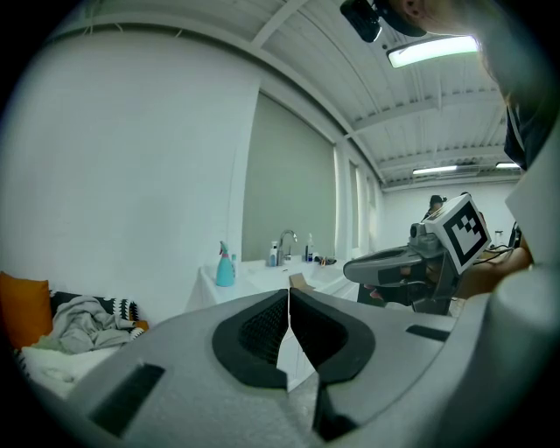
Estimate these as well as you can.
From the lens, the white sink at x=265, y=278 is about 75.8 cm away.
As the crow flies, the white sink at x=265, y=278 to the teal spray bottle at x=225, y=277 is 27.1 cm.
